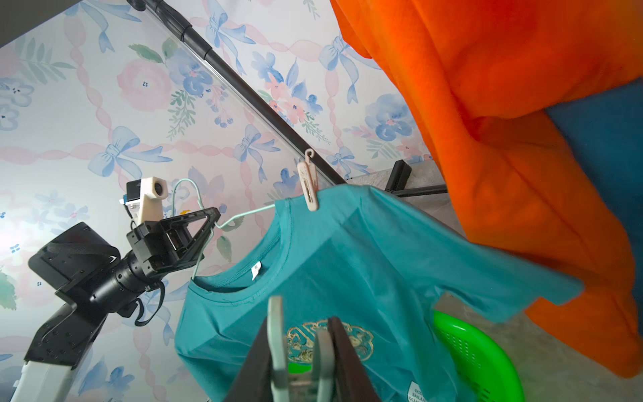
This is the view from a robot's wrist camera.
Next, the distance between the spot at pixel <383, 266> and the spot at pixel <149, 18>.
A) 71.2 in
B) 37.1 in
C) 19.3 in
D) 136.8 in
B
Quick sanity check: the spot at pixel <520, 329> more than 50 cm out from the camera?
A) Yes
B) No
B
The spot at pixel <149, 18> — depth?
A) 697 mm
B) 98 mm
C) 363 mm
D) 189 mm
A
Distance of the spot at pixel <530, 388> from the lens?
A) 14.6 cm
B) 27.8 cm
B
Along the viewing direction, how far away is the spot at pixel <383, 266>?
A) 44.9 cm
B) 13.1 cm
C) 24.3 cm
C
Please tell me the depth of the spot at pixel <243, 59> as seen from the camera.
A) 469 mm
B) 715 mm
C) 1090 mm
B
